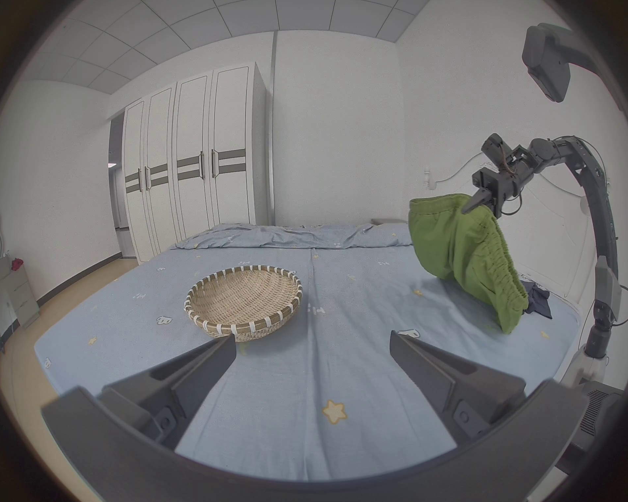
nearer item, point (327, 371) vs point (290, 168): point (327, 371)
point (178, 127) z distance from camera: 105 centimeters
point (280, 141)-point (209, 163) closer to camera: point (209, 163)
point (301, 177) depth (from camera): 179 centimeters
